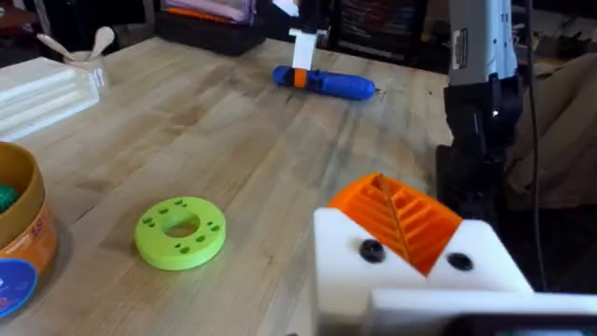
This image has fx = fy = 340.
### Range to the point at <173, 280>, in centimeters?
31.8

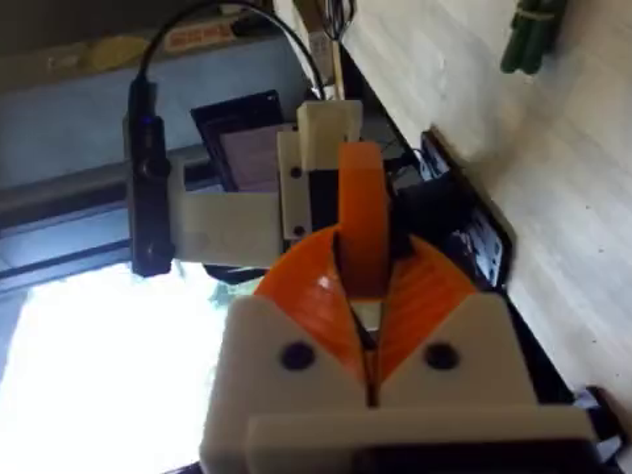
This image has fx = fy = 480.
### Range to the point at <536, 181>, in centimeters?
36.7

